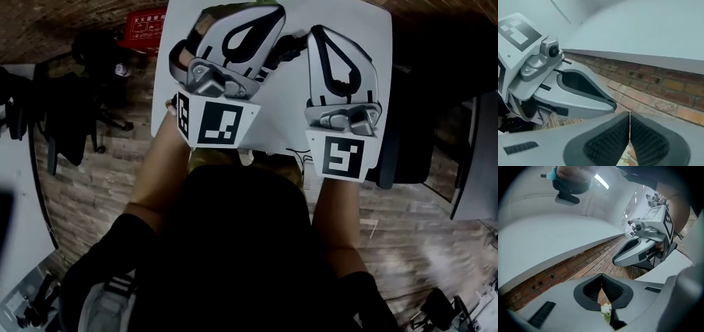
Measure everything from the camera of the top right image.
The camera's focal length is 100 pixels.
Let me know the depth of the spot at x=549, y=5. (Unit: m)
Around 2.049m

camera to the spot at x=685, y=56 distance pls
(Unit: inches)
Around 11.5in

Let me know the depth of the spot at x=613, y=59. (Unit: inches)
Around 30.6in

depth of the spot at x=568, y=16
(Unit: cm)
Around 237.2cm

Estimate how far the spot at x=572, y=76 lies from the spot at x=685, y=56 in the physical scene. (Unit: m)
Around 0.386m

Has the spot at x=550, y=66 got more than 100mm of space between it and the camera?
Yes

